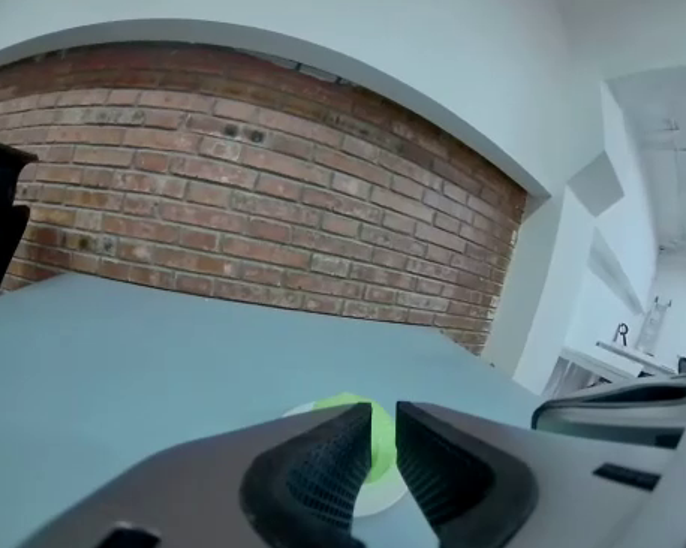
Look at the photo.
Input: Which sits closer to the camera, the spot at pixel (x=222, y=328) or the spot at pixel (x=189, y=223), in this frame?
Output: The spot at pixel (x=222, y=328).
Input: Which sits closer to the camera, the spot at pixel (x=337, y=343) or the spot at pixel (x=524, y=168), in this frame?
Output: The spot at pixel (x=337, y=343).
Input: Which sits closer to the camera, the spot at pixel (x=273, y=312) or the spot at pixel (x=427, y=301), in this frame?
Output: The spot at pixel (x=273, y=312).
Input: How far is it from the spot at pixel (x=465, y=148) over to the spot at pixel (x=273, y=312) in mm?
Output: 822 mm.
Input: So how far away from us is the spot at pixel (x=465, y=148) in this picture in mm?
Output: 682 mm.
